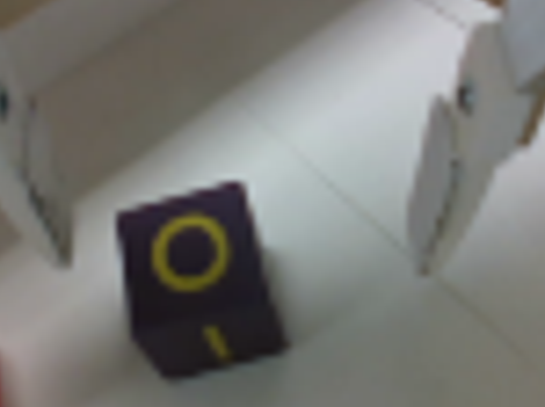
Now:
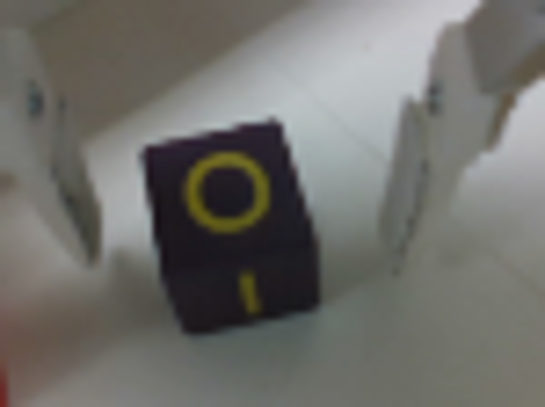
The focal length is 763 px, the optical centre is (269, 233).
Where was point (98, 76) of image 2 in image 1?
[89, 137]
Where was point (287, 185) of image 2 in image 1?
[244, 244]
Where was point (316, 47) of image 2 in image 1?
[288, 99]
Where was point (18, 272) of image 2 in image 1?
[17, 325]
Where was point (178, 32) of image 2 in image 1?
[162, 91]
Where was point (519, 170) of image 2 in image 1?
[475, 211]
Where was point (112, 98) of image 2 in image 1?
[102, 157]
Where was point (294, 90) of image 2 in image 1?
[267, 142]
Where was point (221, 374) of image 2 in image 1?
out of view
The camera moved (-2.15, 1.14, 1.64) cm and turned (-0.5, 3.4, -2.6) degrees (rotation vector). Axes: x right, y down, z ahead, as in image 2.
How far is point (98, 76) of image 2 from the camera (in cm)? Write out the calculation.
Match in image 1: (89, 137)
Lens distortion: small
Corrected for the turn = (89, 137) rotated by (0.5, -3.4, 2.6) degrees = (45, 119)
Disparity in x = 45 - 98 = -53 px
Pixels from centre = 45 - 269 = -224 px
Depth = (focal length * move right - pixels from centre * move ahead) / disparity = (763 * (-2.15) - (-224) * 1.64) / (-53) = (-1640.45 - (-367.36)) / (-53) = -1273.09 / (-53) = 24.0 cm
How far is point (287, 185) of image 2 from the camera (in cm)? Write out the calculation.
Match in image 1: (244, 244)
Lens distortion: small
Corrected for the turn = (244, 244) rotated by (0.5, -3.4, 2.6) degrees = (198, 235)
Disparity in x = 198 - 287 = -89 px
Pixels from centre = 198 - 269 = -71 px
Depth = (focal length * move right - pixels from centre * move ahead) / disparity = (763 * (-2.15) - (-71) * 1.64) / (-89) = (-1640.45 - (-116.44)) / (-89) = -1524.01 / (-89) = 17.1 cm
